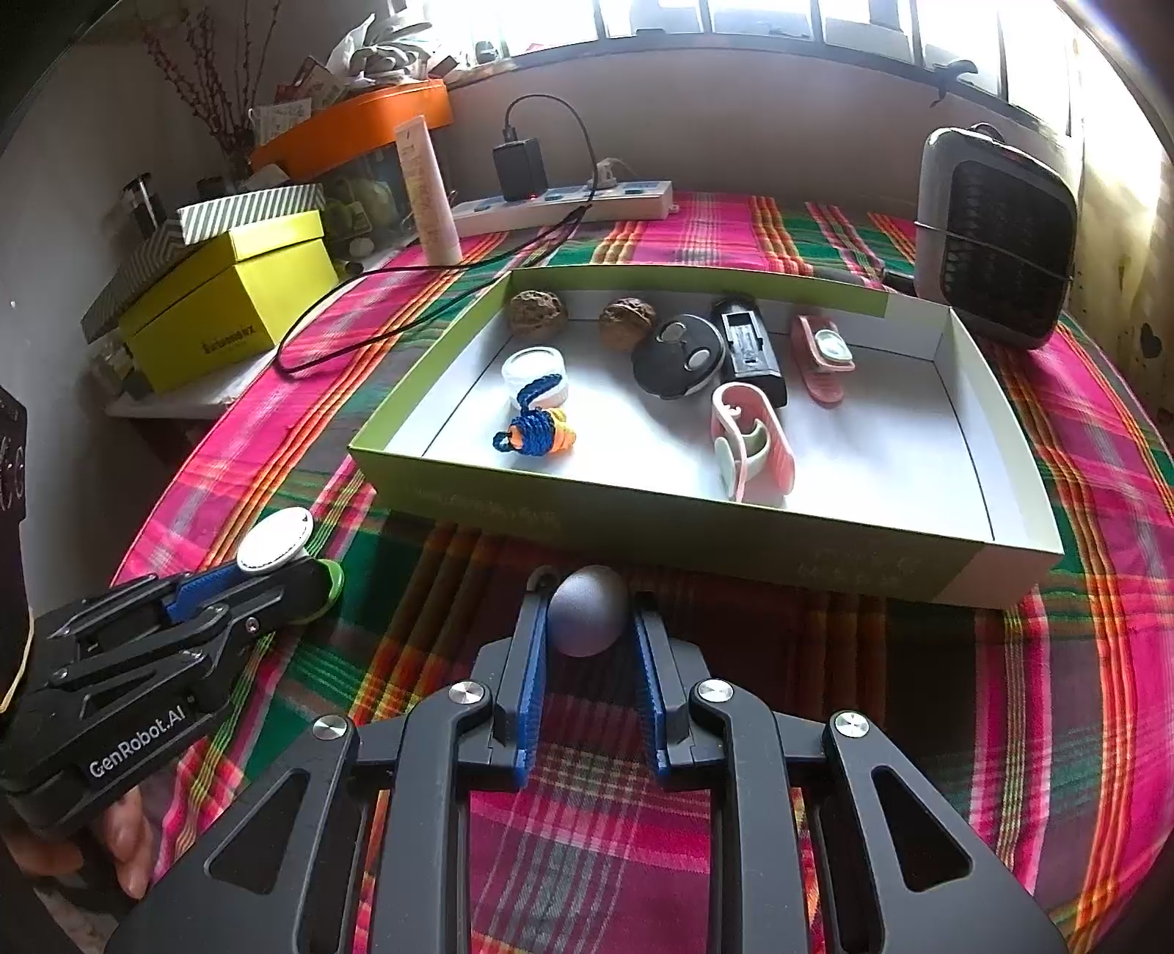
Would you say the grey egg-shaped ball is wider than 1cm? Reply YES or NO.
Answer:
YES
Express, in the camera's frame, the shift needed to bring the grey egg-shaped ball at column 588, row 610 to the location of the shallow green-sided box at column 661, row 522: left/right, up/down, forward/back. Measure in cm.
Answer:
right by 1.9cm, then up by 2.1cm, then forward by 0.9cm
